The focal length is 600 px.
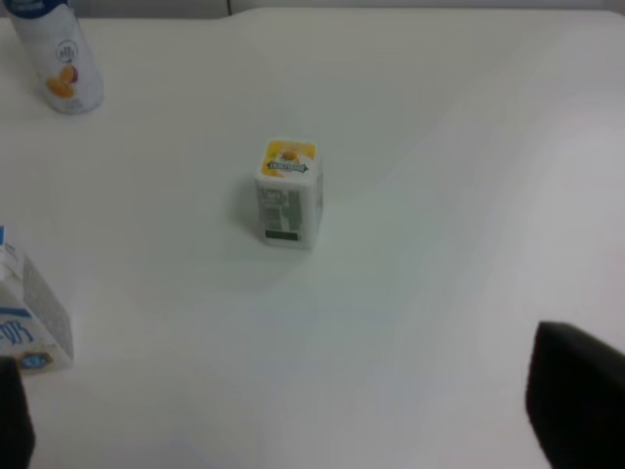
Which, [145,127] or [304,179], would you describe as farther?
[145,127]

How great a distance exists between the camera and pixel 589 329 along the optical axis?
418mm

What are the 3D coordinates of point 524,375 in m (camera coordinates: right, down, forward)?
(0.136, 0.085, 0.398)

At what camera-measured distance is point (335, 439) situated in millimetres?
373

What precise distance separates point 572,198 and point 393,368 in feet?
0.694

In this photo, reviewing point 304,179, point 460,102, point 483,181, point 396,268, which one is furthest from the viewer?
point 460,102

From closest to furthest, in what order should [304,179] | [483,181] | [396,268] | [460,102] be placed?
1. [304,179]
2. [396,268]
3. [483,181]
4. [460,102]

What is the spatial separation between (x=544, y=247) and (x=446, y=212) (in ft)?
0.252

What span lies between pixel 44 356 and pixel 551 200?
0.387m

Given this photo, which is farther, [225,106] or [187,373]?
[225,106]

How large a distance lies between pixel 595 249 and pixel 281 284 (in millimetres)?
237

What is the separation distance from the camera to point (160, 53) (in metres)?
0.581

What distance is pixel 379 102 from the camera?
1.786 ft

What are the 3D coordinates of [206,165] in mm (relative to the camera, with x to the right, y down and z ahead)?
(-94, -68, 501)

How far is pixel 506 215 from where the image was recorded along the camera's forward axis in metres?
0.473

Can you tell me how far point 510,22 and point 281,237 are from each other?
35.2cm

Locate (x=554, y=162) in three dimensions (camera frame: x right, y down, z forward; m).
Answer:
(0.196, -0.070, 0.504)

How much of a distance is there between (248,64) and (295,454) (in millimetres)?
367

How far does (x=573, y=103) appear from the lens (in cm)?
54.5

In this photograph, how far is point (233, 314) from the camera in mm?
422

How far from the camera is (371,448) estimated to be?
37.0 cm

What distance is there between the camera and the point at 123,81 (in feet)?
1.830
